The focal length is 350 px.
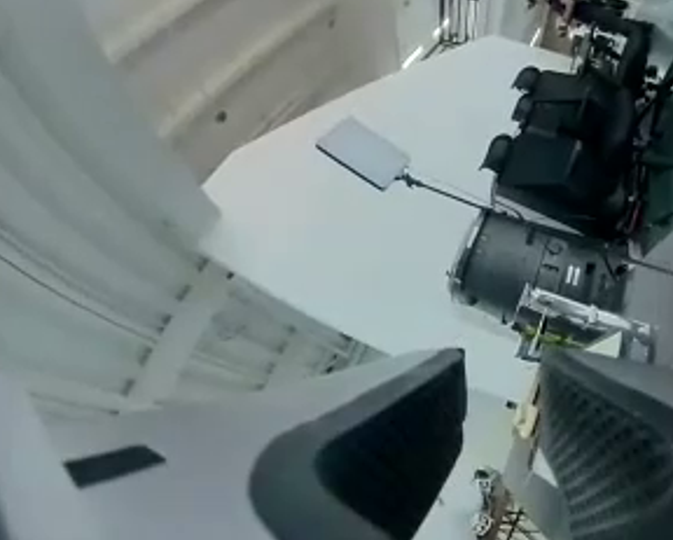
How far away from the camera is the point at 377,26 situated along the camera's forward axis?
6.605m

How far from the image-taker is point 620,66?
1.376 metres

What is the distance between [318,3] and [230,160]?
4916mm

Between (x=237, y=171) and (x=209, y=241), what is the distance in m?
1.535

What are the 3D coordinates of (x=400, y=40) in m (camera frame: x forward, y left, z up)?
(6.950, -1.096, 5.100)

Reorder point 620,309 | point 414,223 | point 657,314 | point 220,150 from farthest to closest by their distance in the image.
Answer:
point 220,150 → point 414,223 → point 620,309 → point 657,314

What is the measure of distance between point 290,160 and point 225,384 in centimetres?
214.6

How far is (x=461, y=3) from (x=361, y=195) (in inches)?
225.38

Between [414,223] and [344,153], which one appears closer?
[344,153]

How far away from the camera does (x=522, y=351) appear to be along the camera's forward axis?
1.136 metres

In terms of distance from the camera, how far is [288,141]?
3.569 meters

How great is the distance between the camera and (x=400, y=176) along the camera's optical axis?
1.735m

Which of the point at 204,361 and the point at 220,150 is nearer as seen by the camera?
the point at 204,361

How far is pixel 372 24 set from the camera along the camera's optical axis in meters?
6.572

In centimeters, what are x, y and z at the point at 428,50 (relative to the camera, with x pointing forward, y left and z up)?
(694.8, -177.4, 497.0)

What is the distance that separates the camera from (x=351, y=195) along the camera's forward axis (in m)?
2.932

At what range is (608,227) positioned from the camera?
1.854 m

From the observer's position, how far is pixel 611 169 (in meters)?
1.378

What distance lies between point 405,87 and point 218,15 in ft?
12.383

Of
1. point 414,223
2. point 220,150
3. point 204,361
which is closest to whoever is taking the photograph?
point 414,223

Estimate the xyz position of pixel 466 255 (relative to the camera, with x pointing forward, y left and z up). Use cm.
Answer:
(191.6, -70.7, 6.1)

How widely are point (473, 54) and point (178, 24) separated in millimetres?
4400

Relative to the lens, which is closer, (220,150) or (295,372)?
(295,372)
